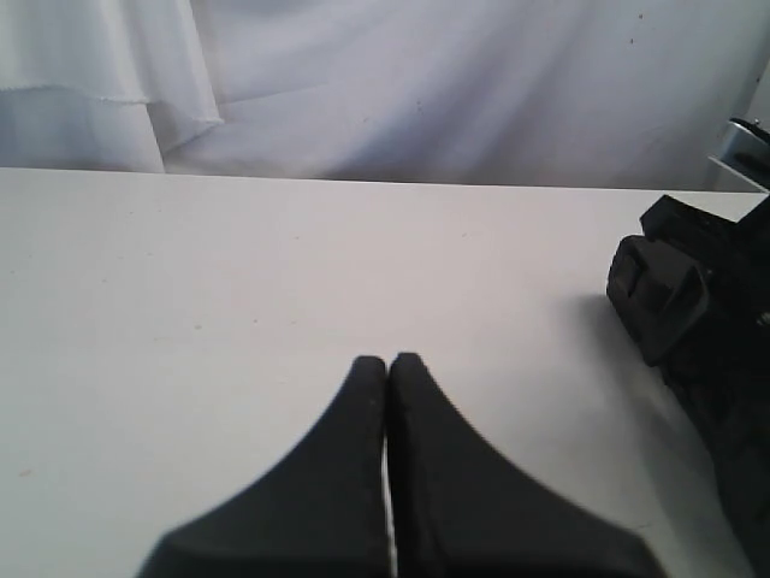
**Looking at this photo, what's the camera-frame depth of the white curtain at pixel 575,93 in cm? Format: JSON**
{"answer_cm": 81}

